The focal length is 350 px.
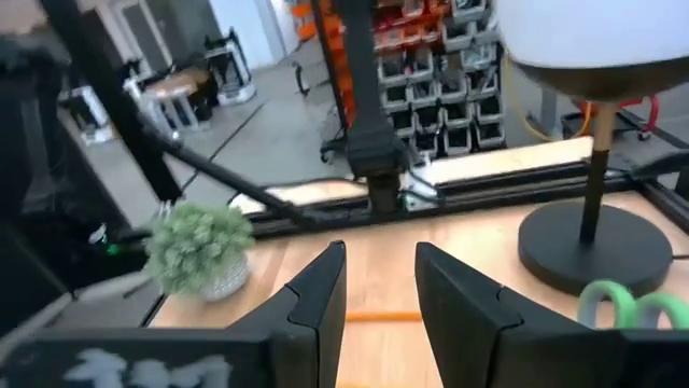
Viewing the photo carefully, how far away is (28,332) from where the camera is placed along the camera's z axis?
1976 mm

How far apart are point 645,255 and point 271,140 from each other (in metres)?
3.476

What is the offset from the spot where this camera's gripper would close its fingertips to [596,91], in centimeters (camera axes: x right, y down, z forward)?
(19.9, -10.7, 17.9)

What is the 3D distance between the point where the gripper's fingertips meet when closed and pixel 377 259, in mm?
414

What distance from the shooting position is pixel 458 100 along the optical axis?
2055mm

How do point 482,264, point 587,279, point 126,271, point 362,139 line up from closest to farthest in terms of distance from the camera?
point 587,279
point 482,264
point 362,139
point 126,271

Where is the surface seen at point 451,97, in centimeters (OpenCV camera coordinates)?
(62.0, -58.2, 204.3)

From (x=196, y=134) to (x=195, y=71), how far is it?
1107mm

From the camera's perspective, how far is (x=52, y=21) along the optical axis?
17.56 inches

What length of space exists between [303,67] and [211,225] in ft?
8.056

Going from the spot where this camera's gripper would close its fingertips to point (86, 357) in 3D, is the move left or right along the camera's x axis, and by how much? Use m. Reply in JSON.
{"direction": "left", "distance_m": 0.037}

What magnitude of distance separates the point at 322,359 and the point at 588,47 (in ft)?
0.986

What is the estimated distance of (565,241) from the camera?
0.420 m

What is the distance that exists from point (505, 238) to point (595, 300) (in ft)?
0.897

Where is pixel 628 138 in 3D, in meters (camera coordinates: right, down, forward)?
(1.730, -0.357, 2.116)

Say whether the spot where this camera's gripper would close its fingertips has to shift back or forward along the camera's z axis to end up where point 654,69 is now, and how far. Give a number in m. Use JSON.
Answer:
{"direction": "forward", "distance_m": 0.139}

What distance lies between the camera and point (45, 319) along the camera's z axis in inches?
82.53

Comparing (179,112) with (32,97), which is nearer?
(32,97)

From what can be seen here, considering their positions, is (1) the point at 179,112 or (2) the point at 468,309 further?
(1) the point at 179,112

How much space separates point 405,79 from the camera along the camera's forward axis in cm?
202.1

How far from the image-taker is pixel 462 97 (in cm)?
203.8

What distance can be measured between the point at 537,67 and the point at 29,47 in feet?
2.785

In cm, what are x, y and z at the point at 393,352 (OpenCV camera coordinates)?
(5.2, 17.1, 38.2)

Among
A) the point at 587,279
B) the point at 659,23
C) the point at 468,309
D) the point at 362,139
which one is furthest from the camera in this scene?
the point at 362,139

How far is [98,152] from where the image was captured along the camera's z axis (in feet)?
15.352

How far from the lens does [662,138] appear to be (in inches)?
79.86

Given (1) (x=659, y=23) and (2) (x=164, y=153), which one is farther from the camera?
(2) (x=164, y=153)
